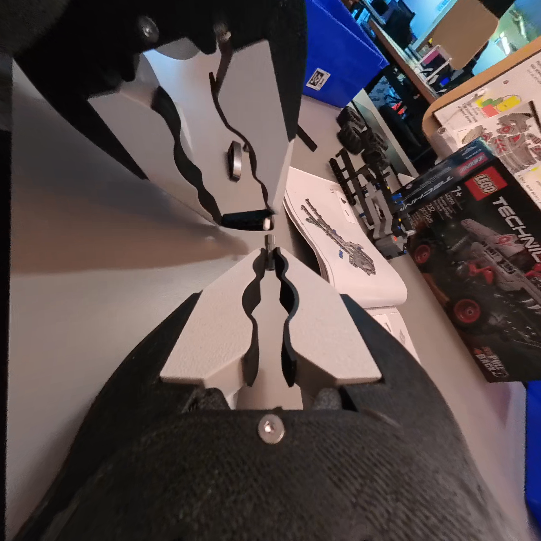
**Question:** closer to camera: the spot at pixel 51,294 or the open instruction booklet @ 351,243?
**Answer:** The spot at pixel 51,294.

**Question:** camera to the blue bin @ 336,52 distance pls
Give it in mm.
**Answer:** Approx. 362 mm.

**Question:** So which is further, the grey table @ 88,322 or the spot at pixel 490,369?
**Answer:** The spot at pixel 490,369.

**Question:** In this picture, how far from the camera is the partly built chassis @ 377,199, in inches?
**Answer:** Approx. 12.1 in.

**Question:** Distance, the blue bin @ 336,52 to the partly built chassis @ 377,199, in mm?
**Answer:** Approx. 259 mm.

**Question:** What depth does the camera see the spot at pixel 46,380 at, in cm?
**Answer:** Approx. 9.9 cm.

